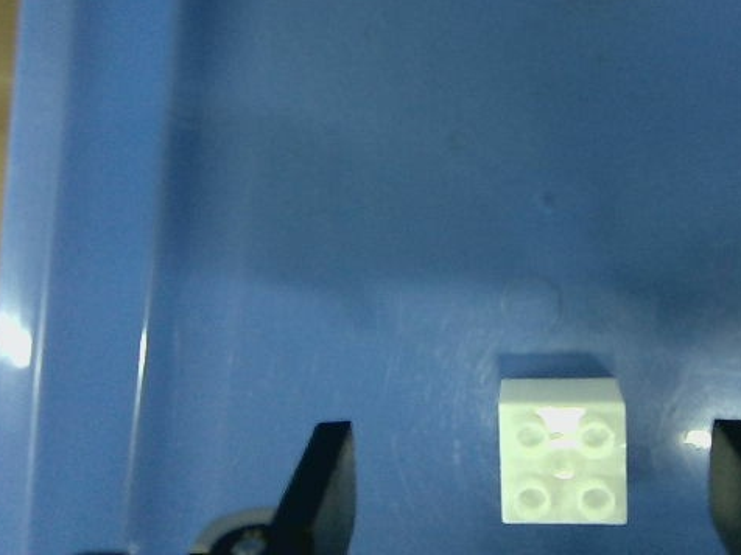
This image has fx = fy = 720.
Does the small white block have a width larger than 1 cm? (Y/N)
Y
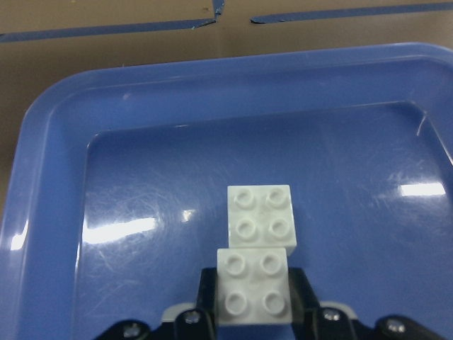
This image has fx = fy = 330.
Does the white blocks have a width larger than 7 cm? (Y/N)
N
